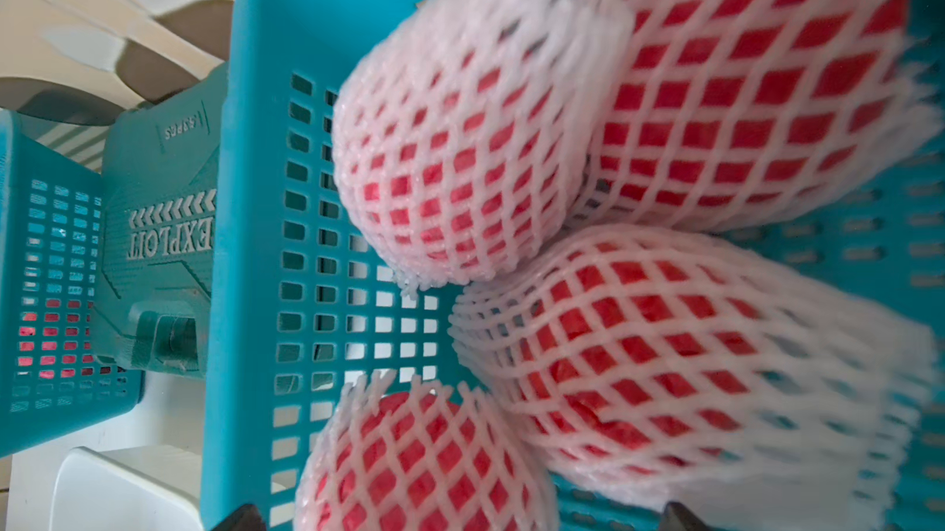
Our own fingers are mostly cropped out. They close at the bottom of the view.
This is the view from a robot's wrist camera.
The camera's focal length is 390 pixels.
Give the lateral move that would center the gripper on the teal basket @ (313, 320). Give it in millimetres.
That's 54 millimetres to the left.
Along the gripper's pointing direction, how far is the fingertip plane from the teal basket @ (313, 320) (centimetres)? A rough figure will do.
Roughly 7 centimetres.
